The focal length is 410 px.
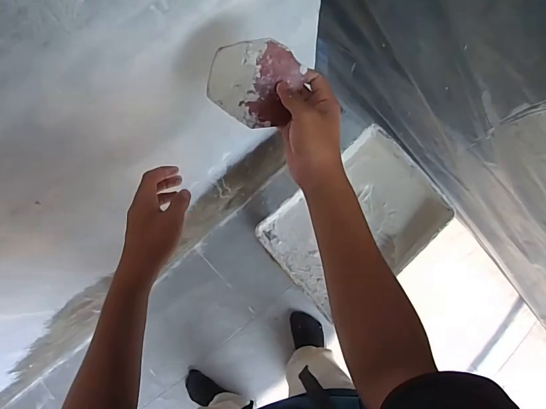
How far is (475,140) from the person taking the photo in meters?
0.818

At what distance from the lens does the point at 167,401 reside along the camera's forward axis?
47.99 inches

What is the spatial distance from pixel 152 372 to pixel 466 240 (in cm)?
120.7

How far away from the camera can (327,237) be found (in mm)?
409

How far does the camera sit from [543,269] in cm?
97.1

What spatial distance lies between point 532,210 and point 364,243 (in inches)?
27.29

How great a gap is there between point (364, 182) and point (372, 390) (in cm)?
57.7

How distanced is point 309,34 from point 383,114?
0.486 meters

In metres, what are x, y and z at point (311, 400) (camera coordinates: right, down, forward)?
(0.067, 0.296, 0.562)

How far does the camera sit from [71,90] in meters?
0.368

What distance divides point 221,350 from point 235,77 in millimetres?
1030

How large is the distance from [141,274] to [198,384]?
994mm

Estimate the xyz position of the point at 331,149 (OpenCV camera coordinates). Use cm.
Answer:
(6.0, -5.5, 40.6)

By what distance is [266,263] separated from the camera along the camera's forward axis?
4.264 feet

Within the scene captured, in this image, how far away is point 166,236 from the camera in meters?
0.403

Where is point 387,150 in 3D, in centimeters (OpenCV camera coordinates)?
(25.3, -11.2, 86.3)

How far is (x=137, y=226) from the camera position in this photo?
409 mm

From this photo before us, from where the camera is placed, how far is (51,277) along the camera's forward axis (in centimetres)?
68.2
